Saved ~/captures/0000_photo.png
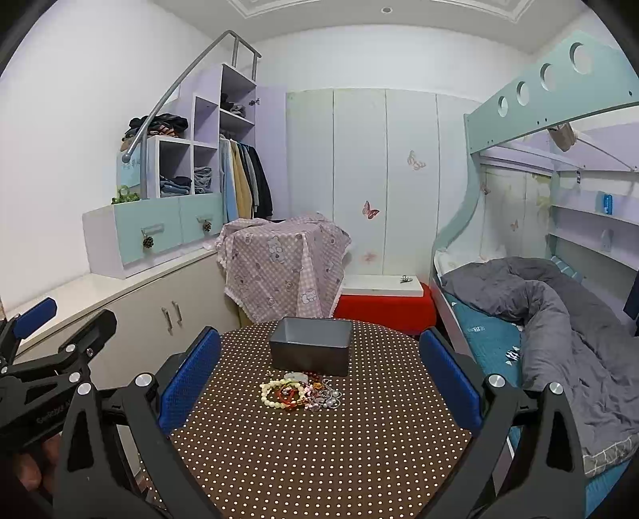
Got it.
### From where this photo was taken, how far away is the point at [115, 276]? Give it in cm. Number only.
76.3

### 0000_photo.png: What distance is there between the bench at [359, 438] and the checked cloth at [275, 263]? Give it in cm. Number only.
100.6

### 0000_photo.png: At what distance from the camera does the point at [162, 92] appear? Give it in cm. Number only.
107.4

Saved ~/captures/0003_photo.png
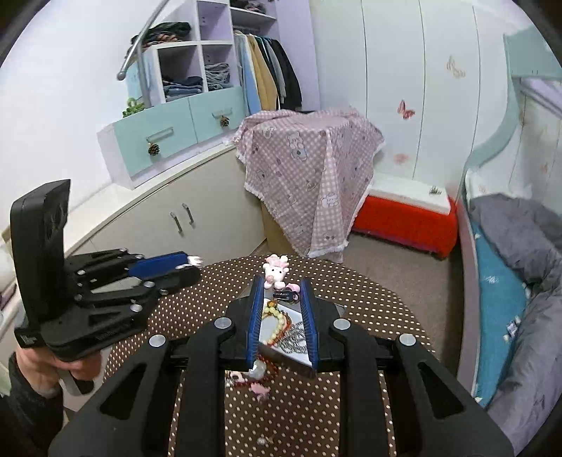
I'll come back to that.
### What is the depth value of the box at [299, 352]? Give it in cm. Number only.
28.1

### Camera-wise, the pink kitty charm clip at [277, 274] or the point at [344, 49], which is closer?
pink kitty charm clip at [277, 274]

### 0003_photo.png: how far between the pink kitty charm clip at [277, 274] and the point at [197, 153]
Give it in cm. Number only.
98.6

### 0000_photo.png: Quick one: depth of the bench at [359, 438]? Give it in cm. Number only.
27.5

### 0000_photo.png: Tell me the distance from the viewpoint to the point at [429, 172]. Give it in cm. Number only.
158.8

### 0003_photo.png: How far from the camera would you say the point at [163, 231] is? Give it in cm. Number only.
79.3

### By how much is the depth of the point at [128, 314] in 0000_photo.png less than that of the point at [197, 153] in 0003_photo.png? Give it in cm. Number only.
28.8

